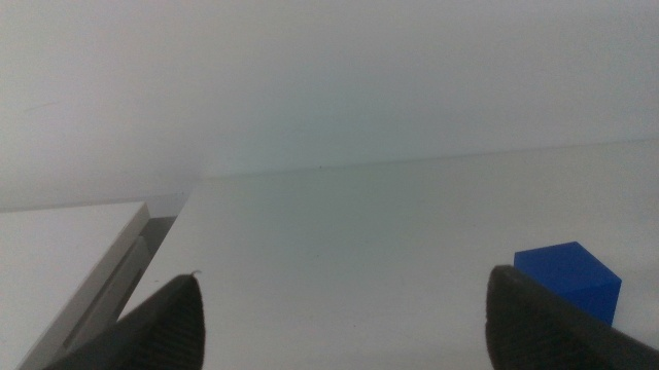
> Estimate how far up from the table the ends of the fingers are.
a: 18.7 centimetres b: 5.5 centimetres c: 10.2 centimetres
a: 18.7 centimetres
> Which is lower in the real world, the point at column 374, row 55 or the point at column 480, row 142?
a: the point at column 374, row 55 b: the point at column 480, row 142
b: the point at column 480, row 142
